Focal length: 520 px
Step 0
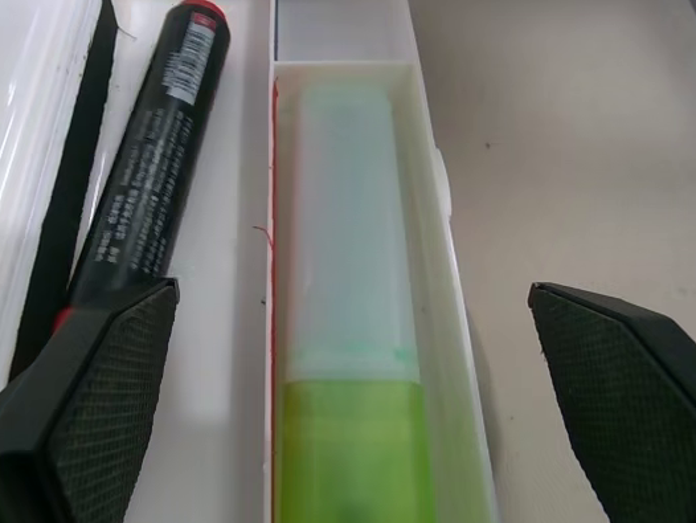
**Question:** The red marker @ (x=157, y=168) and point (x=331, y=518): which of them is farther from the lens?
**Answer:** red marker @ (x=157, y=168)

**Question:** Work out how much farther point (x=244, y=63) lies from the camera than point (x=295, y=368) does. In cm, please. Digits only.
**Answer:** 5.4

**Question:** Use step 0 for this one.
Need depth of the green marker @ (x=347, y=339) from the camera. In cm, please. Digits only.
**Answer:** 10.7

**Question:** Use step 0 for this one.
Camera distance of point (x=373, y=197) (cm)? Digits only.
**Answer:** 12.2

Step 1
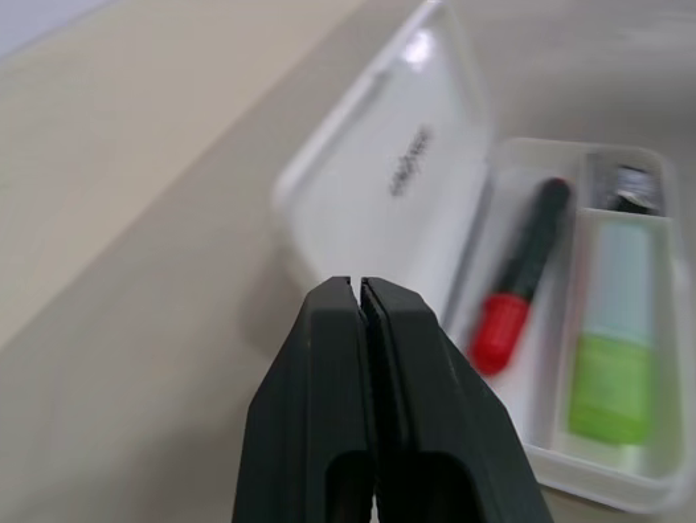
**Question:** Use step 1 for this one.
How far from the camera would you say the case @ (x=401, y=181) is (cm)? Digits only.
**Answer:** 20.5

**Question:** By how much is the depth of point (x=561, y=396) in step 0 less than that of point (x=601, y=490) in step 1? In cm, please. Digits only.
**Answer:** 6.9

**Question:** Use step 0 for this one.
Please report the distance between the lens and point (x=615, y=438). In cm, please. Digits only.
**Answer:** 7.7

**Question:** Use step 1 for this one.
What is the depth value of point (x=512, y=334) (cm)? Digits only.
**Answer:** 20.5

